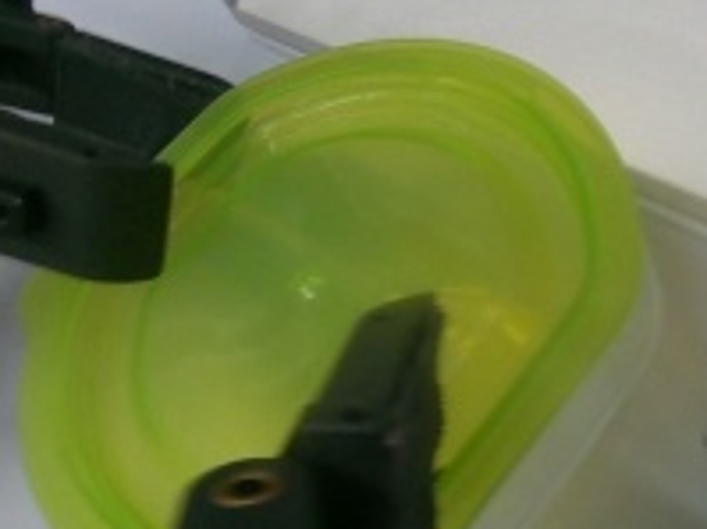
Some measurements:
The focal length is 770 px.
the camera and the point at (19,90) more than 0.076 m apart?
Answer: yes
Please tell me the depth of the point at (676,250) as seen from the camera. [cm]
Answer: 16.8
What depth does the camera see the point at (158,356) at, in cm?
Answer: 13.3
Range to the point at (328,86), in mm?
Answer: 142
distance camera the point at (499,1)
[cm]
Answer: 22.5
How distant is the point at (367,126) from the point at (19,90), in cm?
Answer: 8.7
